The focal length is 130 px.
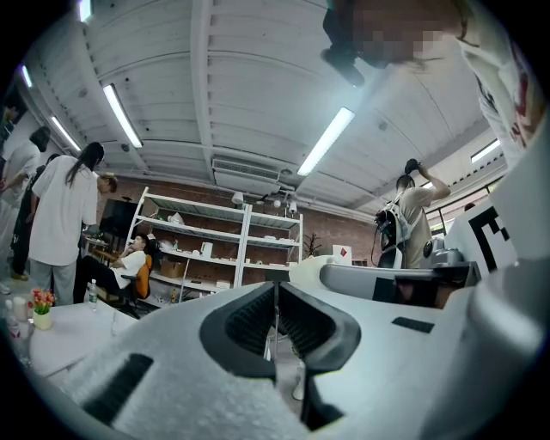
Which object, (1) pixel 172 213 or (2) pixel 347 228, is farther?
(2) pixel 347 228

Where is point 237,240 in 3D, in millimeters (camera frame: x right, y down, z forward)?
(-735, 391, 2402)

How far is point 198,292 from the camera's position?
6.676 feet

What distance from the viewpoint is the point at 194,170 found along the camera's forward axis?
2.771m

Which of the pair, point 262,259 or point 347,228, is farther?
point 347,228

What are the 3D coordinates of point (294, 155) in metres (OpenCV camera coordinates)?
(0.335, -1.192, 2.229)

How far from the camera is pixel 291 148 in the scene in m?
2.086

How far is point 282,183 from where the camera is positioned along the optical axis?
9.460 feet

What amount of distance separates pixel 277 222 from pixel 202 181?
1.979 metres

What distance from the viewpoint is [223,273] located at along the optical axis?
2.315 m

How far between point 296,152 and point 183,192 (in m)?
2.644

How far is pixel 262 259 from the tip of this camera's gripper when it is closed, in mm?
2672

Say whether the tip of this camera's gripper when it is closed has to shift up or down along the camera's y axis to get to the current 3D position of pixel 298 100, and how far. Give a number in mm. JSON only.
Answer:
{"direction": "up", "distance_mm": 1583}

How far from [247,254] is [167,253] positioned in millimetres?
1589

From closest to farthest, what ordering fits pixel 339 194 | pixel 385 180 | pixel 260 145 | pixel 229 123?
1. pixel 229 123
2. pixel 260 145
3. pixel 385 180
4. pixel 339 194

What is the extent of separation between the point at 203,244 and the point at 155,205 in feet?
5.443

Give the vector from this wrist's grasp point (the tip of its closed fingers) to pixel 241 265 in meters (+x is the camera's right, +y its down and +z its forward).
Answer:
(-0.542, 0.652, 1.767)

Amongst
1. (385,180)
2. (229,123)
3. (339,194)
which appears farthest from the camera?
(339,194)

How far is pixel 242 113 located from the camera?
1522mm

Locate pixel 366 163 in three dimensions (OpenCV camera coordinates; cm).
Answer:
(177.4, -110.4, 213.1)

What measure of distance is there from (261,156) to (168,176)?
7.847ft

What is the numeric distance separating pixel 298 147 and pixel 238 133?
103.5 cm

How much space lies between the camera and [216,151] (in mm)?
2210

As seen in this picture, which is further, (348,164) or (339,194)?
(339,194)

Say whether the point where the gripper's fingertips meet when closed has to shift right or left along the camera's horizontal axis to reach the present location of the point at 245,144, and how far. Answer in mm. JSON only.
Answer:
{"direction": "left", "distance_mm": 551}

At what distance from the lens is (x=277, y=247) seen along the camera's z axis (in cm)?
276.3

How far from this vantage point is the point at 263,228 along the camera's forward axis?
2891 millimetres
